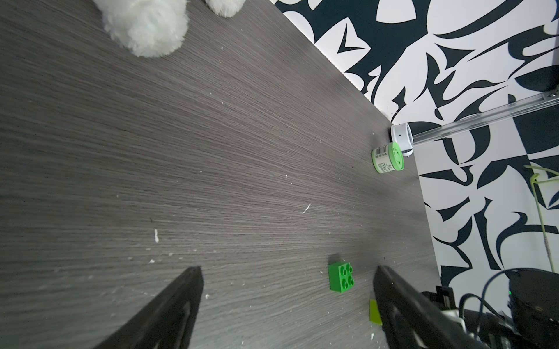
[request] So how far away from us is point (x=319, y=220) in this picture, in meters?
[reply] It's roughly 0.304 meters from the lens.
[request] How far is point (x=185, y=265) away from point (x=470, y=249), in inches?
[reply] It's about 34.7 inches.
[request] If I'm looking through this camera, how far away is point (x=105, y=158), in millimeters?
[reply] About 150 millimeters from the camera.
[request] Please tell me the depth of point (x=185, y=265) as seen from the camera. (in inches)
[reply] I'd say 6.7 inches.
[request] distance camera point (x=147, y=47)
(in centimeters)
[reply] Estimated at 17.3 centimeters.
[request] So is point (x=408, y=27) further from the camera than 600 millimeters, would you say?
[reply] no
